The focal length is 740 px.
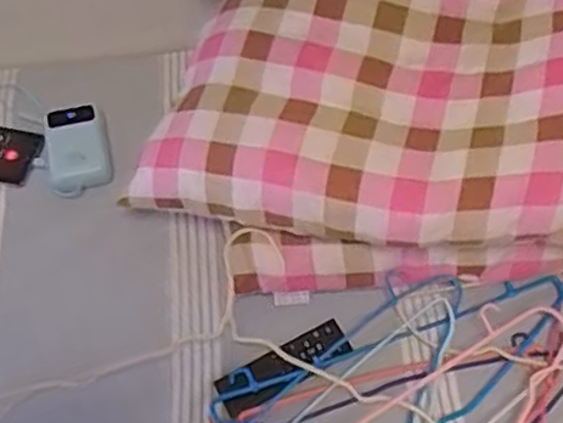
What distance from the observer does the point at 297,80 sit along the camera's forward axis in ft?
2.313

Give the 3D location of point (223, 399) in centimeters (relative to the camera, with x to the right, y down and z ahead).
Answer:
(-5.7, 18.4, 73.2)

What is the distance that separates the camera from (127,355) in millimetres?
725

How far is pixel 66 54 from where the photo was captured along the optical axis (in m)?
0.903

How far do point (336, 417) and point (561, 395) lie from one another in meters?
0.224

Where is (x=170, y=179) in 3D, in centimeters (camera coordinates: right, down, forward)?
(-10.8, -3.2, 72.4)

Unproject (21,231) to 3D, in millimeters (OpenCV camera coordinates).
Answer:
(-293, 22, 840)

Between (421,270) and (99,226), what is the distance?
360mm

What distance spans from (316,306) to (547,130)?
294 millimetres

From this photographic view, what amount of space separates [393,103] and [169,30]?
33.5cm

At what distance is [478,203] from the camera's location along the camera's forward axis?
66.4 centimetres

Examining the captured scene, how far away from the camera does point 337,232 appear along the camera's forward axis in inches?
27.18

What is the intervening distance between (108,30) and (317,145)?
0.338 meters

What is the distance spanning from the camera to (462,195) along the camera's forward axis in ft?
2.176

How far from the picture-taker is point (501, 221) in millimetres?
669

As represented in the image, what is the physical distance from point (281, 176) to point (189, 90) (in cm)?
14.8

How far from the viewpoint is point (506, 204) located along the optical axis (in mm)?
662

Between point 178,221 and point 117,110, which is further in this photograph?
point 117,110

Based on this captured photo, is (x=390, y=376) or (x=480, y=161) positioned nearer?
(x=480, y=161)

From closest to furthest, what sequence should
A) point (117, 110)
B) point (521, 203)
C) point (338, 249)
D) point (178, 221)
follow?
point (521, 203)
point (338, 249)
point (178, 221)
point (117, 110)

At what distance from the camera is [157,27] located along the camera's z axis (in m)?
0.883

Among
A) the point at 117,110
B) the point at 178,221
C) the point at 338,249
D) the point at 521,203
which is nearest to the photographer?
the point at 521,203

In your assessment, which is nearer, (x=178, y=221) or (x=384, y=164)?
(x=384, y=164)
